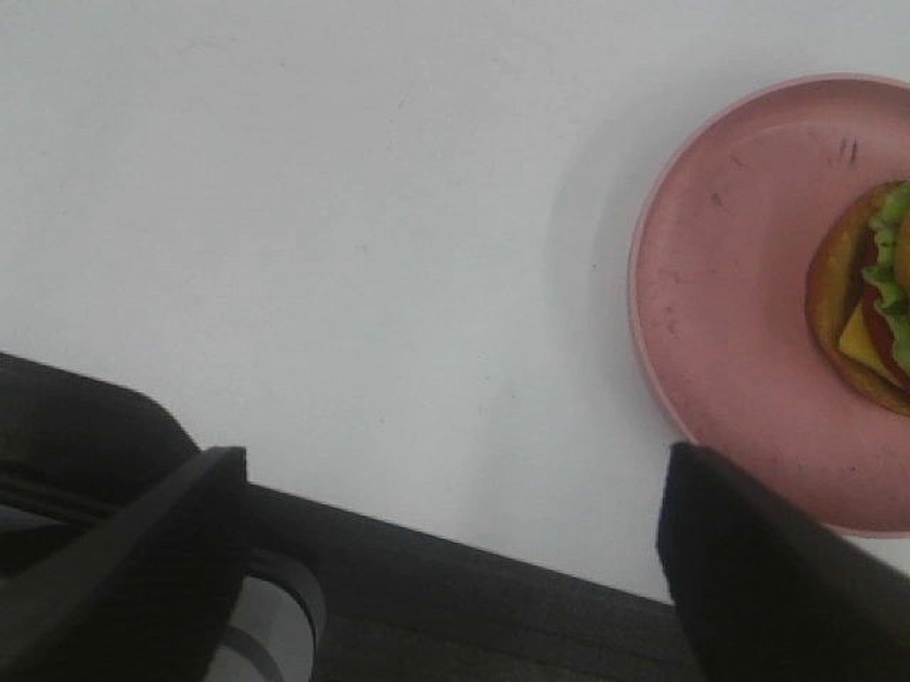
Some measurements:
Relative to the gripper, is the burger at (870, 291) on the left? Return a boolean.
Answer: false
In the photo, does the pink plate at (725, 284) appear to the left of the hand? Return a boolean.
Answer: false
How far forward must the end effector still travel before its fingertips draw even with the pink plate at (725, 284) (m)? No need to be exact.
Answer: Approx. 0.21 m.
Forward distance along the gripper's axis, fingertips to the burger at (870, 291) (m)? No need to be exact.
Answer: The burger at (870, 291) is 0.17 m ahead.
